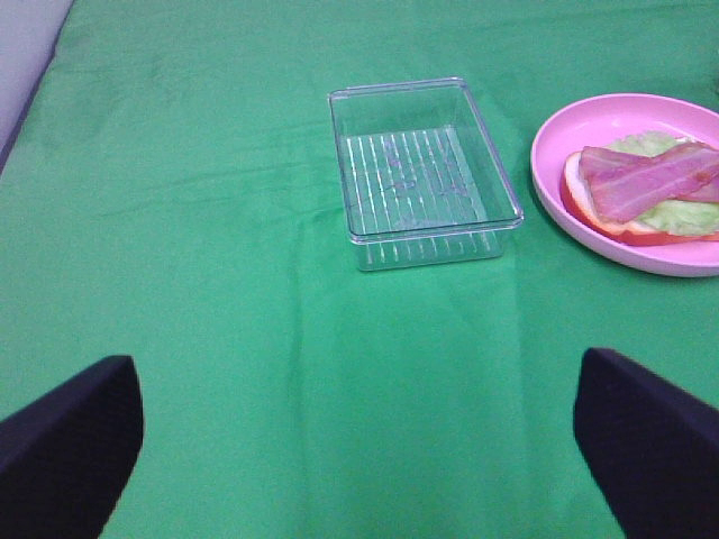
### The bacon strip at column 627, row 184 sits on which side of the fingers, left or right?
right

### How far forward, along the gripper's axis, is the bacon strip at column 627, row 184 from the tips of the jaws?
34.3 centimeters ahead.

